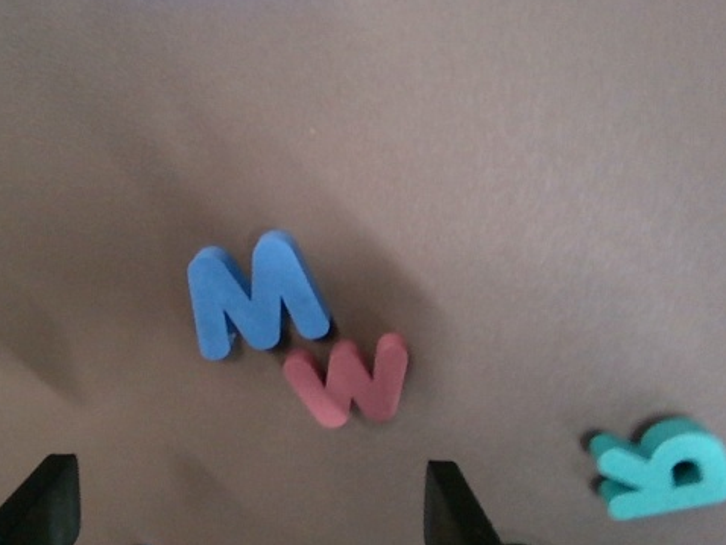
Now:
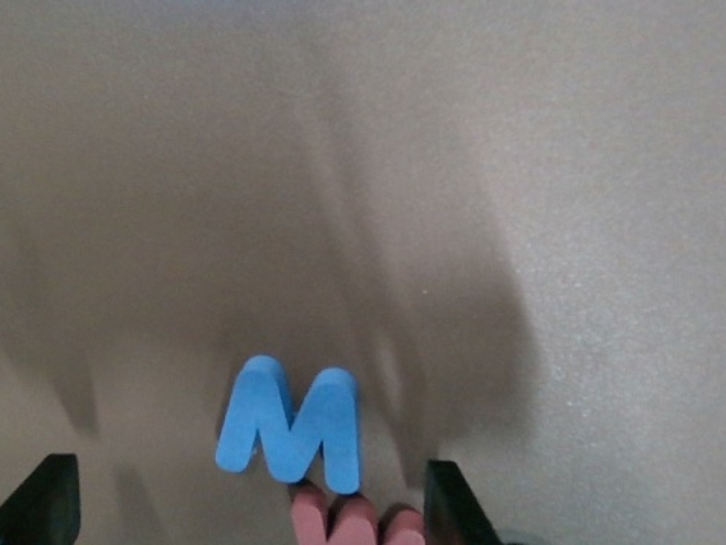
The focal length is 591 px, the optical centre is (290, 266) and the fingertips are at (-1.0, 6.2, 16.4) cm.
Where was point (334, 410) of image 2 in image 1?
[280, 265]
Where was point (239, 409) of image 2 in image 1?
[201, 299]
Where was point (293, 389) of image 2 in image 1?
[241, 264]
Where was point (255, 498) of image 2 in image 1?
[254, 378]
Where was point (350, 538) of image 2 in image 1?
[342, 376]
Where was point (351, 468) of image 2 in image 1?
[316, 311]
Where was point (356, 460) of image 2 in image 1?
[317, 303]
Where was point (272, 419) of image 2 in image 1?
[231, 296]
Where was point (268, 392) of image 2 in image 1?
[218, 273]
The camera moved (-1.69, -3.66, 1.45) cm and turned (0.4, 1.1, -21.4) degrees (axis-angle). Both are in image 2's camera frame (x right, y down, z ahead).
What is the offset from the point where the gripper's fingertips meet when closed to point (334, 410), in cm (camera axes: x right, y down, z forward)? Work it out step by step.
Match in image 1: (280, 265)
Lens distortion: small
Without the rotation = (280, 265) rotated by (-0.4, -1.1, 21.4) degrees = (269, 263)
Shift in y = 263 - 410 = -147 px
Pixels from centre = 263 - 266 = -3 px
Depth = (focal length × move down - pixels from centre × move ahead) / shift = (591 × (-3.66) - (-3) × 1.45) / (-147) = (-2163.06 - (-4.35)) / (-147) = -2158.71 / (-147) = 14.7 cm
Right of the camera = (x - centre x) × depth / focal length = (334 - 290) × 14.7 / 591 = 1.1 cm
Down from the camera = (y - centre y) × depth / focal length = (410 - 266) × 14.7 / 591 = 3.6 cm
From the fingertips = (right, down, depth) - fingertips = (1.1, 3.6, 14.7) - (-1.0, 6.2, 16.4) = (2.1, -2.6, -1.7) cm
Between the fingers? no
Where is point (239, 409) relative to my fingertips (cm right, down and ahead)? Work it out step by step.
Match in image 1: (201, 299)
Lens distortion: small
Without the rotation = (201, 299) rotated by (-0.4, -1.1, 21.4) degrees = (183, 266)
Shift in y = 266 - 409 = -143 px
Pixels from centre = 266 - 266 = 0 px
Depth = (focal length × move down - pixels from centre × move ahead) / shift = (591 × (-3.66) - 0 × 1.45) / (-143) = (-2163.06 - 0) / (-143) = -2163.06 / (-143) = 15.1 cm
Right of the camera = (x - centre x) × depth / focal length = (239 - 290) × 15.1 / 591 = -1.3 cm
Down from the camera = (y - centre y) × depth / focal length = (409 - 266) × 15.1 / 591 = 3.7 cm
From the fingertips = (right, down, depth) - fingertips = (-1.3, 3.7, 15.1) - (-1.0, 6.2, 16.4) = (-0.3, -2.5, -1.3) cm
Between the fingers? no
